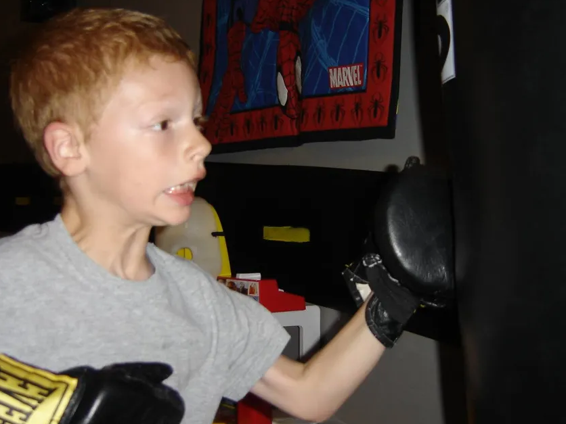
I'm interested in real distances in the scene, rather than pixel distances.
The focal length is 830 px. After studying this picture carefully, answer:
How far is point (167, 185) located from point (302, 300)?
125cm

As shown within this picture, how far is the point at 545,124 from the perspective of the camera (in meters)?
0.92

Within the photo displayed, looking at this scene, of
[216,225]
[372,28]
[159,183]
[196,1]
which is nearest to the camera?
[159,183]

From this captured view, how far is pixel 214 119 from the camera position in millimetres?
2959

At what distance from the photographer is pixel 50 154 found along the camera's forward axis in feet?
3.74

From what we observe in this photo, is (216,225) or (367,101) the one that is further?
(216,225)

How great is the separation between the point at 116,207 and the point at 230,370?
31 centimetres

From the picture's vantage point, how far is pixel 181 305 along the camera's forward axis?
47.6 inches

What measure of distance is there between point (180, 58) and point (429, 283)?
18.7 inches

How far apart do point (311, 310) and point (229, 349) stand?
1.15 meters

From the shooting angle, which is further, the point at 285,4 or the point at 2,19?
the point at 2,19

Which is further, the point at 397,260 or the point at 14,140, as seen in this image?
the point at 14,140

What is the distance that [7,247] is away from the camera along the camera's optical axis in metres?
1.10

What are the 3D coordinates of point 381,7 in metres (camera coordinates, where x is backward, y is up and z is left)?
(-2.08, 0.51, -0.25)

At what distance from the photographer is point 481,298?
1.01m

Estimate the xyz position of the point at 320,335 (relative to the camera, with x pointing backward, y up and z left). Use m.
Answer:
(-2.46, -0.37, -0.11)

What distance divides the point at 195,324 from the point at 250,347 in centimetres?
12

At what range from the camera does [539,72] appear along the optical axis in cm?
92

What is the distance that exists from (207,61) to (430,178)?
1.89 m

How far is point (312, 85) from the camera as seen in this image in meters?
2.37

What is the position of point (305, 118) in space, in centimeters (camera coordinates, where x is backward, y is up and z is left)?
(-243, 27, -6)

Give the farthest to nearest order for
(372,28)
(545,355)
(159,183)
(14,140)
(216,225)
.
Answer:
(14,140) → (216,225) → (372,28) → (159,183) → (545,355)

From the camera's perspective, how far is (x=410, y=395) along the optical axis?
2.09m
